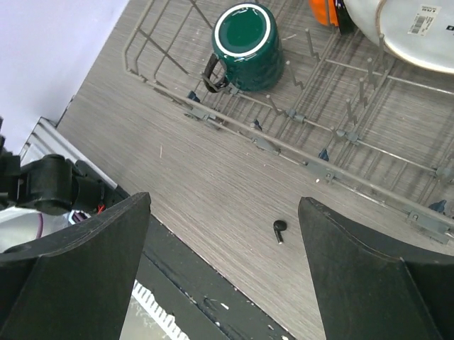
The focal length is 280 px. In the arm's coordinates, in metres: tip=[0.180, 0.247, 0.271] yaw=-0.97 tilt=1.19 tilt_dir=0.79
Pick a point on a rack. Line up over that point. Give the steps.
Rack: at (360, 117)
Where the gripper would land: (308, 229)
Gap right in the image: about 0.081 m
Gap up in the image: about 0.146 m
Image right, in the arm's axes = (cos(yaw), sin(yaw)) = (cos(-0.97), sin(-0.97)) = (0.565, -0.825)
Image up, in the arm's axes = (-sin(yaw), cos(yaw)) = (0.825, 0.565)
Move = gap right * image right + gap up * image up = 0.081 * (0.565, -0.825) + 0.146 * (0.825, 0.565) = (0.166, 0.016) m
New position = tip + move = (0.180, 0.247) + (0.166, 0.016) = (0.346, 0.263) m
Distance to move = sqrt(0.166^2 + 0.016^2) = 0.167 m
Lined up to begin with (within 0.02 m)? 0.167 >= 0.02, so no
